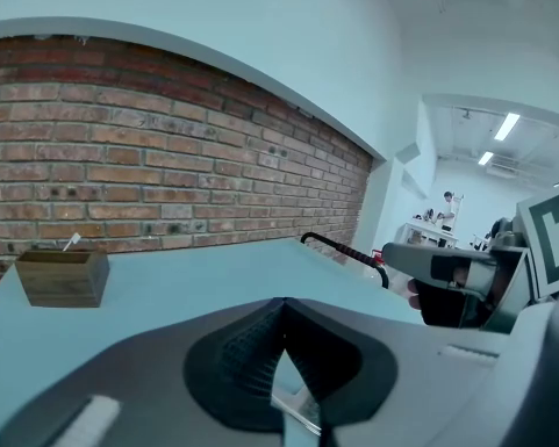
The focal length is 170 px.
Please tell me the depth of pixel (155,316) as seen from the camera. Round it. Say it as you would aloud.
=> Thirty-one centimetres
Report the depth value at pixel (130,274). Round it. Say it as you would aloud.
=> Forty centimetres
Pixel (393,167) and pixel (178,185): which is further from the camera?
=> Pixel (393,167)
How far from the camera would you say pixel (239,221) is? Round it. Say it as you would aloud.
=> Seventy-four centimetres
